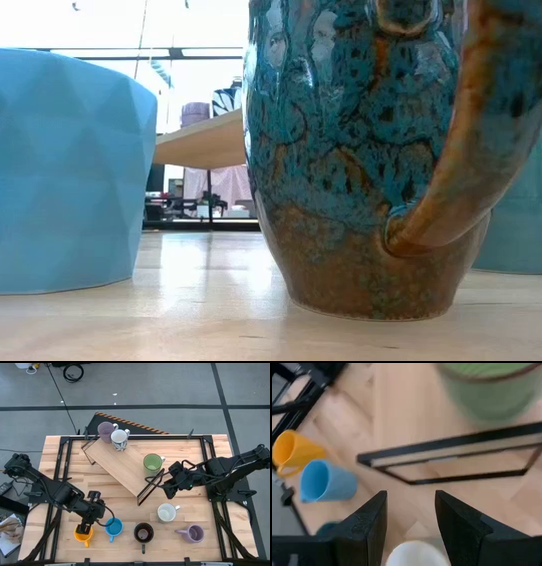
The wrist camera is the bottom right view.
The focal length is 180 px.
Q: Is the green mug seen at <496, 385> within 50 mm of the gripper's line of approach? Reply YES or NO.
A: NO
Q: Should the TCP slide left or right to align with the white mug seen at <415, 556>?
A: right
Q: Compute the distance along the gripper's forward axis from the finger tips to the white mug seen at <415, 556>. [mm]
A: 84 mm
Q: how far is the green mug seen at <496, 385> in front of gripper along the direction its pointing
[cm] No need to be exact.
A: 3 cm
